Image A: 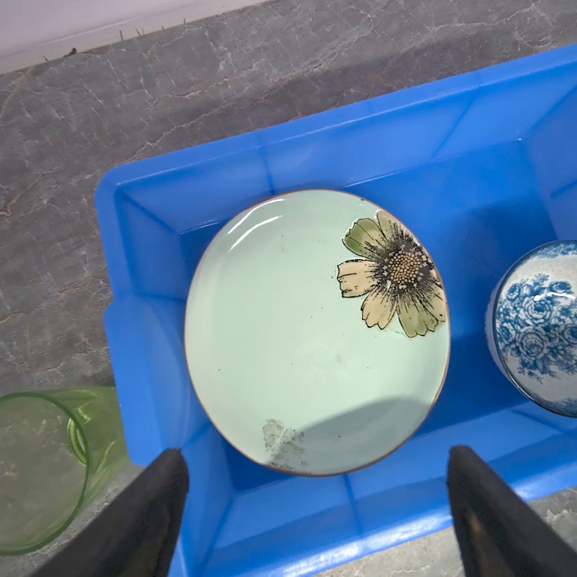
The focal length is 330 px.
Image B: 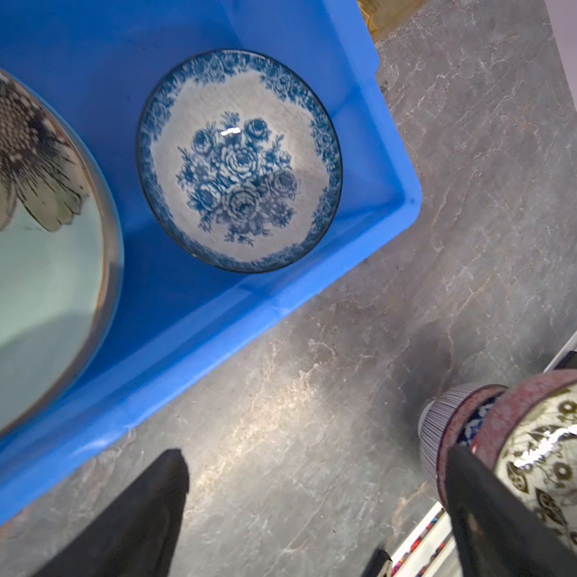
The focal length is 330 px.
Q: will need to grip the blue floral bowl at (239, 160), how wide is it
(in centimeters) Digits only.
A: 11.4
